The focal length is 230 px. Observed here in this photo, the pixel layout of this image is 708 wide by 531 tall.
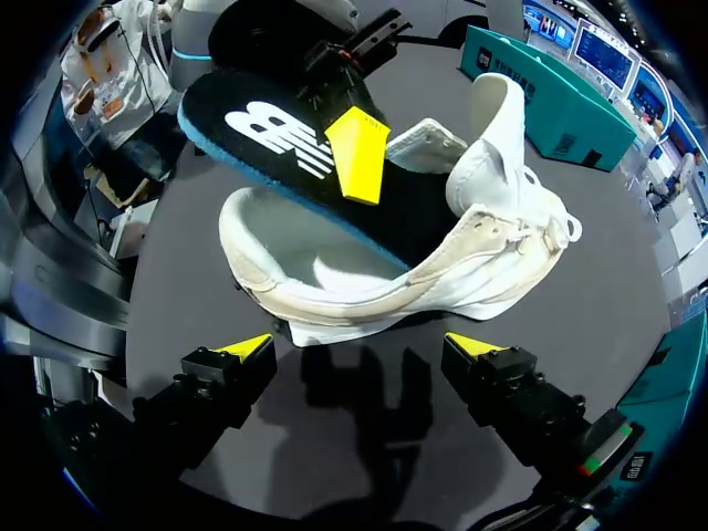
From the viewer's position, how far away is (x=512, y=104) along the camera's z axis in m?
0.06

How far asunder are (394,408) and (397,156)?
0.18m

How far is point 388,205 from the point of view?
0.12m

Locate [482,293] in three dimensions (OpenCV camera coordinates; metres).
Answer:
(0.081, 0.025, 0.137)

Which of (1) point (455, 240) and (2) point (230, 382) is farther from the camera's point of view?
(1) point (455, 240)

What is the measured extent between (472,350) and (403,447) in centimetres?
12.3

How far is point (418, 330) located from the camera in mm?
178

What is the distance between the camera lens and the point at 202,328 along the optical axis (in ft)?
0.59

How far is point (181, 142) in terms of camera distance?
326 mm

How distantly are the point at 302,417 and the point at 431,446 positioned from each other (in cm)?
10.7

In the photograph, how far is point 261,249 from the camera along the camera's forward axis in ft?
0.31

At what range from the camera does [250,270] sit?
0.09m

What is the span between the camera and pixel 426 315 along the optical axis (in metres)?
0.18

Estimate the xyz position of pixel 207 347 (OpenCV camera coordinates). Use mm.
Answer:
(-141, 87, 172)

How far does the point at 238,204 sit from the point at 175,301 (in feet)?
0.62

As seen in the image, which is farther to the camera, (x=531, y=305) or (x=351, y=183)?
(x=531, y=305)

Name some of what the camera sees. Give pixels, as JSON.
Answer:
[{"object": "insole", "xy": [264, 125]}]

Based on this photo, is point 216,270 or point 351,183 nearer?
point 351,183
